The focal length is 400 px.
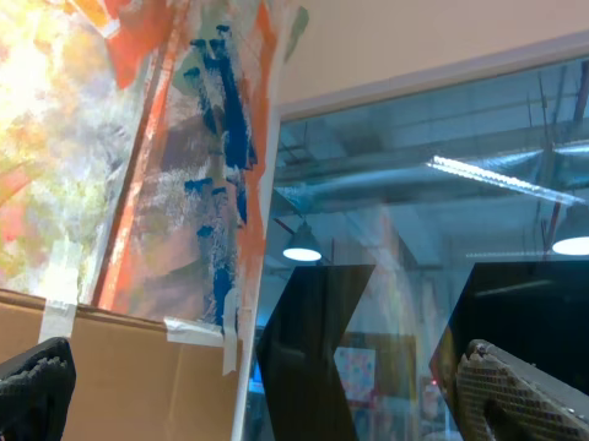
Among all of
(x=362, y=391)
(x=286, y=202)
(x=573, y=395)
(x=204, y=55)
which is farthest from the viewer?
(x=286, y=202)

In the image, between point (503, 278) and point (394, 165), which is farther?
point (394, 165)

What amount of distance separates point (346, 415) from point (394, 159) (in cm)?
58.6

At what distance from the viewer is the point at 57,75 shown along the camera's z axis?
57.7 cm

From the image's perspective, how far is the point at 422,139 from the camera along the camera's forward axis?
3.167ft

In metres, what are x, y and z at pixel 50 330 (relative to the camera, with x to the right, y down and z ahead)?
(-0.341, 0.154, 0.530)

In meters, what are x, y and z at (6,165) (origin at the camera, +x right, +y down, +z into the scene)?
(-0.384, -0.073, 0.500)

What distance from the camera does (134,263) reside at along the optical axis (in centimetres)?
67.8

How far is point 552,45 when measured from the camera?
3.066 feet

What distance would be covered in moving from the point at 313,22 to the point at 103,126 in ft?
2.812

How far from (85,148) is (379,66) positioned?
81.4cm

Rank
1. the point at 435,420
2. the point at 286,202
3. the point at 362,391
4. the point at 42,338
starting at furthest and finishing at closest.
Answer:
the point at 286,202 → the point at 362,391 → the point at 435,420 → the point at 42,338

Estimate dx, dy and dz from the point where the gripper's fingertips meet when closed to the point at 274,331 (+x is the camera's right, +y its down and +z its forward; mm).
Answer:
(-43, 236, 875)

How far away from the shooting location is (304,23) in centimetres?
127.5

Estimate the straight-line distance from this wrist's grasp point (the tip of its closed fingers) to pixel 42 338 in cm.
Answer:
55.5

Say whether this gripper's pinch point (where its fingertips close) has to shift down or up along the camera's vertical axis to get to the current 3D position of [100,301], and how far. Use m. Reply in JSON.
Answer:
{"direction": "down", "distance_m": 0.096}

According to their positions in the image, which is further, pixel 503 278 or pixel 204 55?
pixel 204 55

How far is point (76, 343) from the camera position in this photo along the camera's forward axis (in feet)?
1.845

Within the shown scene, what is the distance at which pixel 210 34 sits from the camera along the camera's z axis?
936 millimetres

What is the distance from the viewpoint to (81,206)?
0.597 metres

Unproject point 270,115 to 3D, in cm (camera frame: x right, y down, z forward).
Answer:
(-7.2, -30.6, 116.1)

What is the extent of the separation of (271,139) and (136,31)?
1.648ft

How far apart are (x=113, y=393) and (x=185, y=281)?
24.8cm

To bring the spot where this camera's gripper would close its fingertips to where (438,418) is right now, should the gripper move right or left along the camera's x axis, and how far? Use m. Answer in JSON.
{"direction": "right", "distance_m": 0.276}

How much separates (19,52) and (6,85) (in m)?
0.056

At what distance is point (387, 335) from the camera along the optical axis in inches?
33.55

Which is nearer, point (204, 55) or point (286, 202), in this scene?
point (204, 55)
